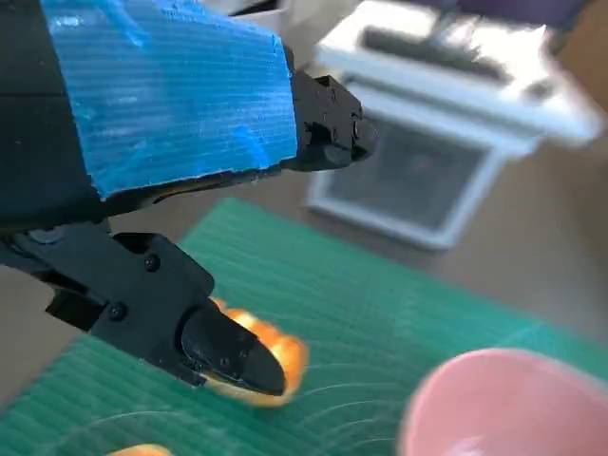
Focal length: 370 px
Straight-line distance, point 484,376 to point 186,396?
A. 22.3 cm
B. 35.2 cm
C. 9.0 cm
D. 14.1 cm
A. 22.3 cm
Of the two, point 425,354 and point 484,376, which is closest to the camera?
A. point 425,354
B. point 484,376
B. point 484,376
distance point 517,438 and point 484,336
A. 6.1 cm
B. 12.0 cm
B. 12.0 cm
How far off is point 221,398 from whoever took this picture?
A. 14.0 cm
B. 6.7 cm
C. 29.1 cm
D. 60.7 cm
C. 29.1 cm
